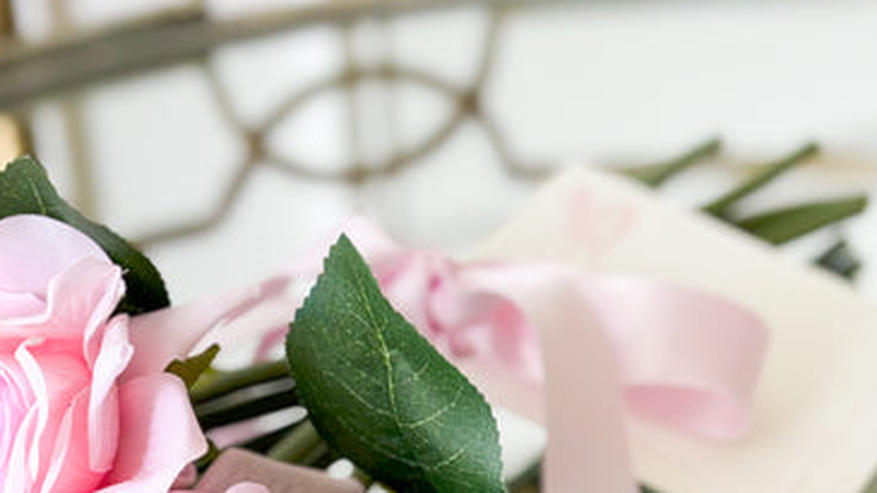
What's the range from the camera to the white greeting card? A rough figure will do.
77 cm.
